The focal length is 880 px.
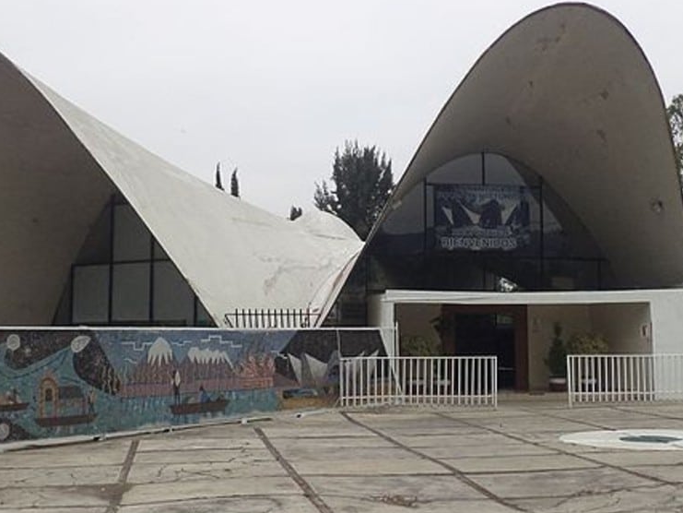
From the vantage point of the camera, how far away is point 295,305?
22.2 metres

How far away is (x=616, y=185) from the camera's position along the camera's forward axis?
2225cm

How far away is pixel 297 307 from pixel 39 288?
7.74 metres

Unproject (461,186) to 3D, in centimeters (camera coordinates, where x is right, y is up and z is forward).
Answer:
(324, 189, 2405)

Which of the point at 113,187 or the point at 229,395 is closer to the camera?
the point at 229,395

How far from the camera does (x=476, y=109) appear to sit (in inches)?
816

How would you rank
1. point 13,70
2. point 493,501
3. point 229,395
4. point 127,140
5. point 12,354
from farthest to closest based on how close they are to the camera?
point 127,140, point 13,70, point 229,395, point 12,354, point 493,501

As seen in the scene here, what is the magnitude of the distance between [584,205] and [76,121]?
44.2ft

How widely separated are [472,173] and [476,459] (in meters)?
15.0

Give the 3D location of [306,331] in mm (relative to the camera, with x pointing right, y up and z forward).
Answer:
(-648, -1382, 16132)

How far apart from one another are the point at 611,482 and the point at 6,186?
58.7ft

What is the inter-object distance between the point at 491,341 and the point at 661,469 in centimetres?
1433

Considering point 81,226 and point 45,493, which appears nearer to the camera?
point 45,493

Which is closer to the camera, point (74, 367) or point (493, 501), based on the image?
point (493, 501)

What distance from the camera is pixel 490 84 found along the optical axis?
19.8m

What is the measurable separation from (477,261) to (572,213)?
3.15 metres

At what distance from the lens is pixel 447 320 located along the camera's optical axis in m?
23.0

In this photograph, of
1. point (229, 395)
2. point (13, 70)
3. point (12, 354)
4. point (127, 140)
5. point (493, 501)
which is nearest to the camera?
point (493, 501)

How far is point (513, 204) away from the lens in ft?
80.0

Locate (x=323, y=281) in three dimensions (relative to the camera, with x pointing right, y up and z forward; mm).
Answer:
(-487, -697, 24138)

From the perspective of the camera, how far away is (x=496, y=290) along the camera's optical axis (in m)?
23.8

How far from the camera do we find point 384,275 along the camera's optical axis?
22.9 meters

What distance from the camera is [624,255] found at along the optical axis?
2388 cm
